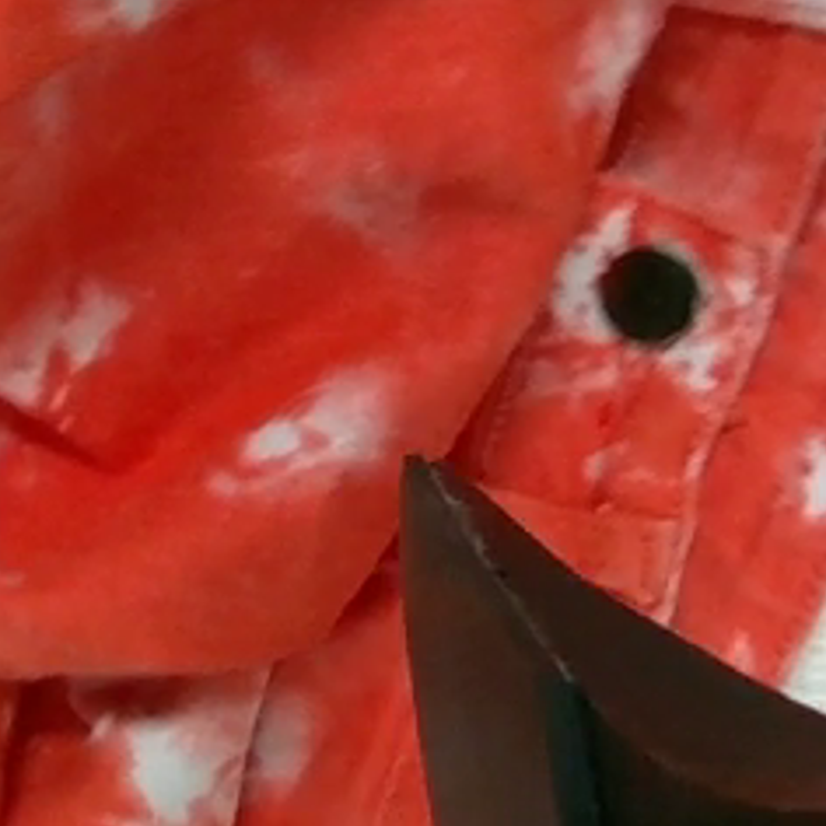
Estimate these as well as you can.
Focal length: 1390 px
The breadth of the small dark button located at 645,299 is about 1.8 cm.
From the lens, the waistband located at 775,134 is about 23.9 cm away.
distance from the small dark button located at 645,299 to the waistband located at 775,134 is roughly 3.6 cm
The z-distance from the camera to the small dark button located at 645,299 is 24.7 cm.
